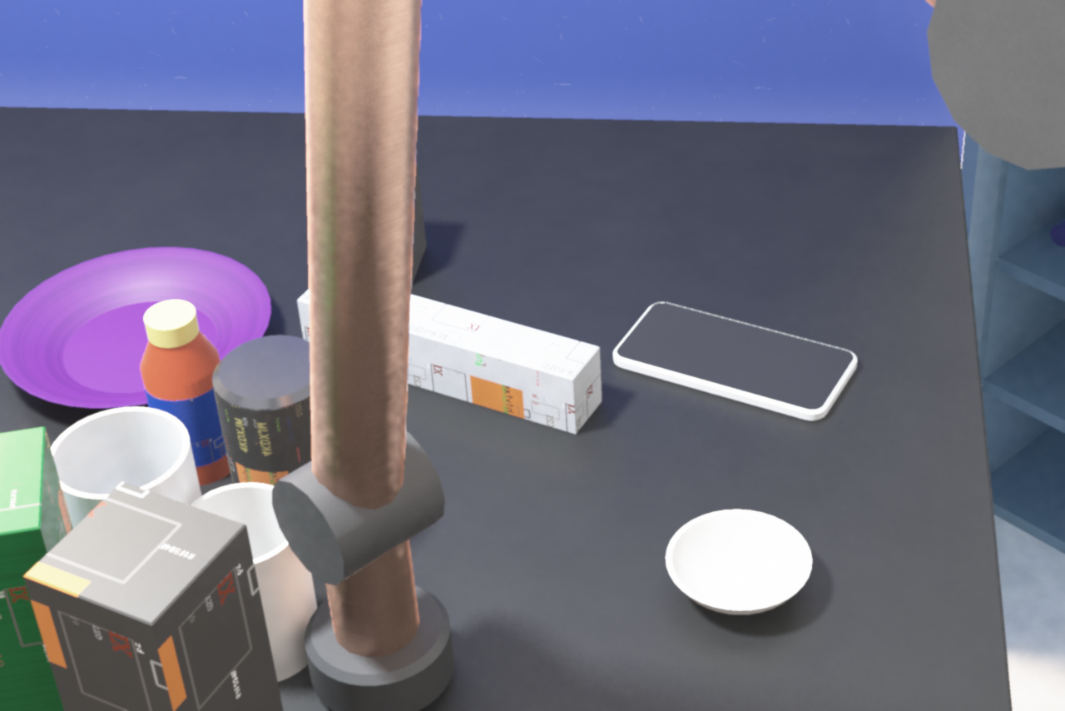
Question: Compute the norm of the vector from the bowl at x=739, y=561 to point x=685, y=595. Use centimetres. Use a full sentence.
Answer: The segment joining the bowl at x=739, y=561 and point x=685, y=595 has a length of 4 centimeters.

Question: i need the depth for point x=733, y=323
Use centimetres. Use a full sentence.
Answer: Relative to the camera, point x=733, y=323 sits at a depth of 122 centimeters.

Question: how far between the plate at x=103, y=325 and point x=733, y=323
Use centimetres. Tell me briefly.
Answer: Straight-line distance, the plate at x=103, y=325 to point x=733, y=323: 43 centimeters.

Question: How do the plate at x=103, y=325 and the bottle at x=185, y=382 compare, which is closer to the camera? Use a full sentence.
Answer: Between the plate at x=103, y=325 and the bottle at x=185, y=382, the one more in the foreground is the bottle.

